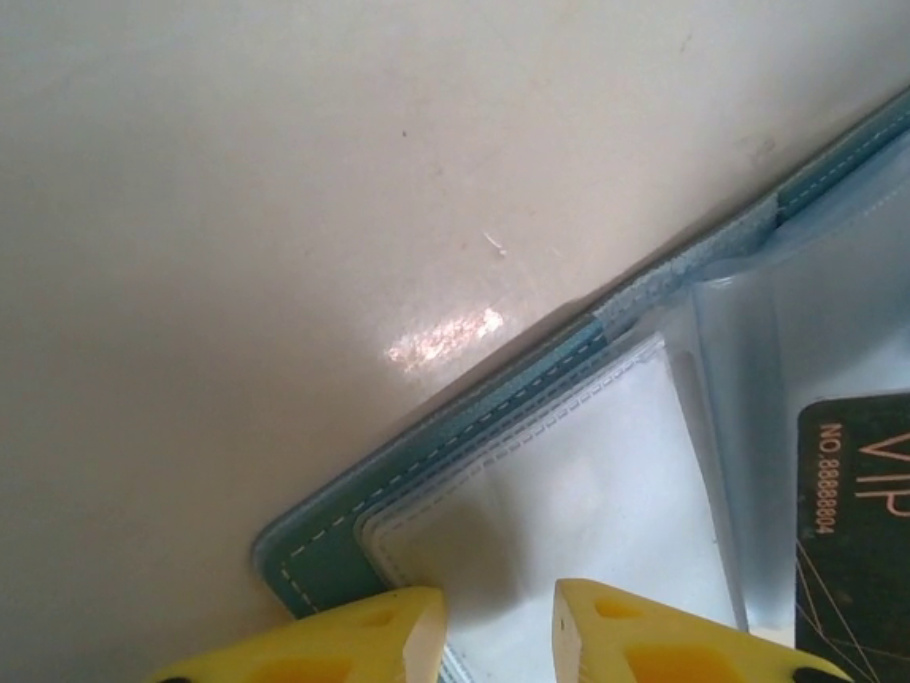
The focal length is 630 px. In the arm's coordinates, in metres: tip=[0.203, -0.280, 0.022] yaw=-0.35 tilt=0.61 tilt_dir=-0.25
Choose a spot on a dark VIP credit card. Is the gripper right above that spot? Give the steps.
Dark VIP credit card: pixel (893, 488)
Going straight down, the gripper lands at: (478, 597)
Gap right in the picture ≈ 0.060 m
Gap up in the picture ≈ 0.012 m
Picture right, in the arm's axes = (cos(yaw), sin(yaw)) = (cos(-0.35), sin(-0.35)) = (0.939, -0.343)
Picture up, in the arm's axes = (-sin(yaw), cos(yaw)) = (0.343, 0.939)
Move = gap right × picture right + gap up × picture up = 0.060 × (0.939, -0.343) + 0.012 × (0.343, 0.939) = (0.060, -0.009) m
Goal = tip + move = (0.203, -0.280) + (0.060, -0.009) = (0.263, -0.289) m
Distance to move = √(0.060² + (-0.009)²) = 0.061 m
Lined up (within 0.02 m)? 0.061 ≥ 0.02, so no
